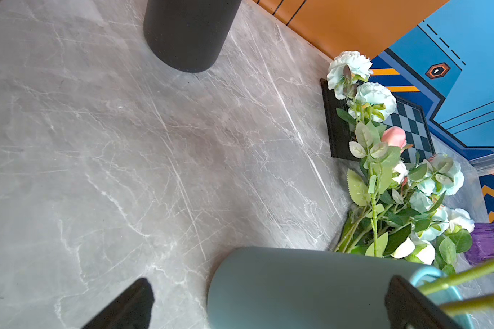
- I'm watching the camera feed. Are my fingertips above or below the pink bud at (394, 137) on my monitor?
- below
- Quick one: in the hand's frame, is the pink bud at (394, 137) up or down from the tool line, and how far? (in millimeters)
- 78 millimeters down
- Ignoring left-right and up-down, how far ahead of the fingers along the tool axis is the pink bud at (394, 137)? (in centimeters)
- 32.1 centimeters
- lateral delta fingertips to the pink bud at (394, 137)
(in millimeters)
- 212 millimeters to the right
